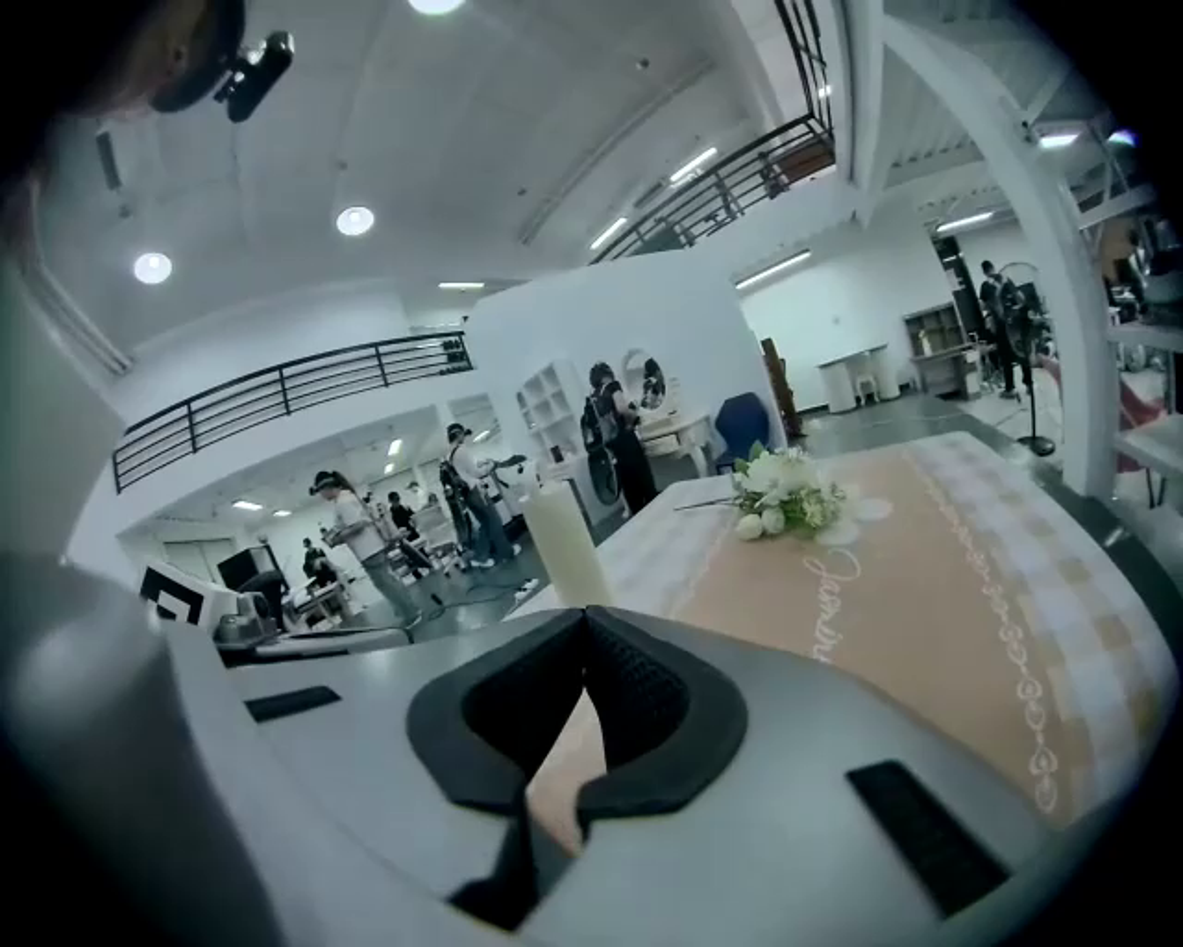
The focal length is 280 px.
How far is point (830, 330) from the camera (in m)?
3.038
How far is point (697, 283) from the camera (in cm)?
201.3
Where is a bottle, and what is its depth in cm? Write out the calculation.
Pixel: (568, 541)
Edges: (542, 559), (591, 538)
Size in the image = √((591 - 542)² + (559 - 538)²) = 53 px
Actual size ≈ 5.9 cm
Depth = focal length × actual size / size in the image = 280 × 5.9 / 53 = 31.2 cm
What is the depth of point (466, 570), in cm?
310.1
